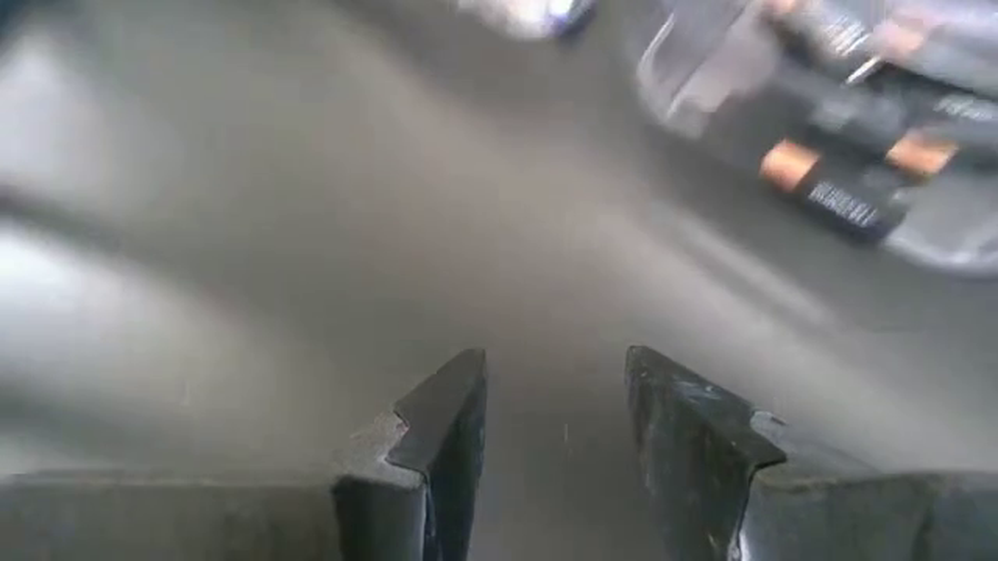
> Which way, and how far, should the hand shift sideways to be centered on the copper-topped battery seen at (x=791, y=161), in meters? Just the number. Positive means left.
-0.091
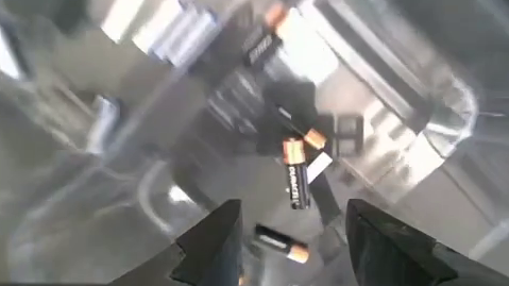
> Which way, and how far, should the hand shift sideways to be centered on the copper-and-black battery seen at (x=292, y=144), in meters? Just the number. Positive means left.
-0.015
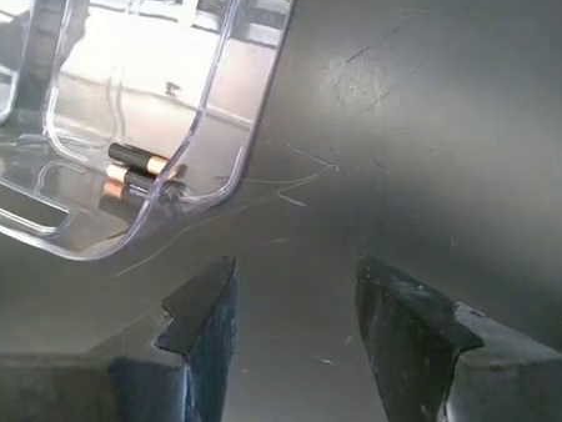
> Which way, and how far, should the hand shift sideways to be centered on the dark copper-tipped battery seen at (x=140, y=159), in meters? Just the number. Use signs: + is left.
0.078
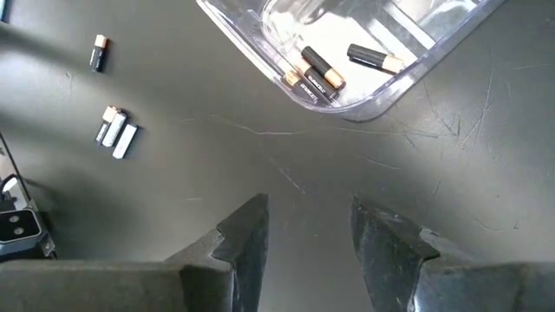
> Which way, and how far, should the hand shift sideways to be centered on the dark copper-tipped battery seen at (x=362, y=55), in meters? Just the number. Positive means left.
-0.056
